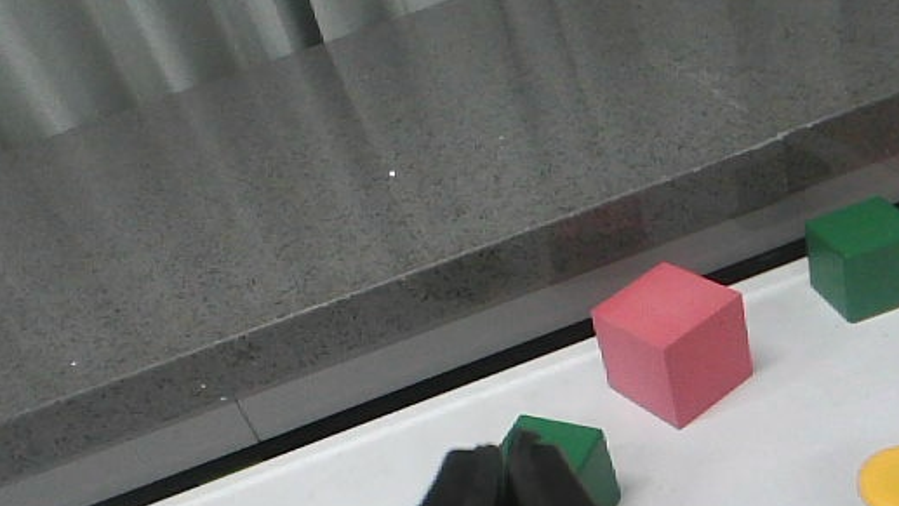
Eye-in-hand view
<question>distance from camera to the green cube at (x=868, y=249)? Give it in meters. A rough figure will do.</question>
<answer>About 0.48 meters.</answer>
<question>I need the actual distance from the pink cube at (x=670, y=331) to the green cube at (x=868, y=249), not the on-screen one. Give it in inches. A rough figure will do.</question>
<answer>About 5 inches.</answer>
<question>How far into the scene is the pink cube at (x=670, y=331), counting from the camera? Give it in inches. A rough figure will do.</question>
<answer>About 18 inches.</answer>
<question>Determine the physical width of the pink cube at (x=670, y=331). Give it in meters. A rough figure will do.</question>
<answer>About 0.09 meters.</answer>
